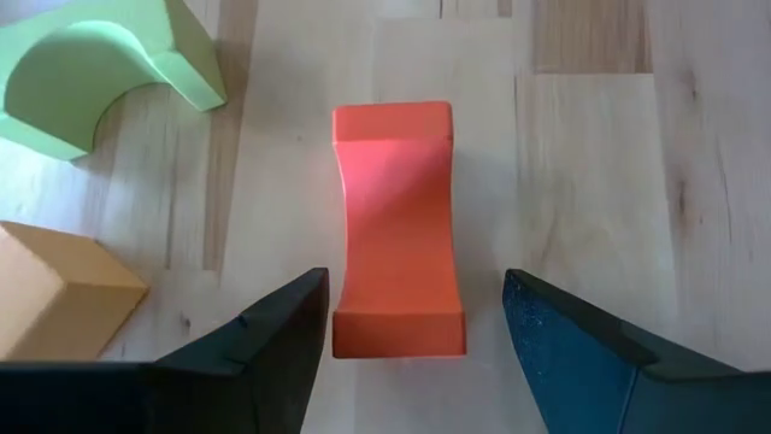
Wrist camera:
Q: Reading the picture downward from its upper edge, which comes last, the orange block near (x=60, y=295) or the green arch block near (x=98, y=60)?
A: the orange block
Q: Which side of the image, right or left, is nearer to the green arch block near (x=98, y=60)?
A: left
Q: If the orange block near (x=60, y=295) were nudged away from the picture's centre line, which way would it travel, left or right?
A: left
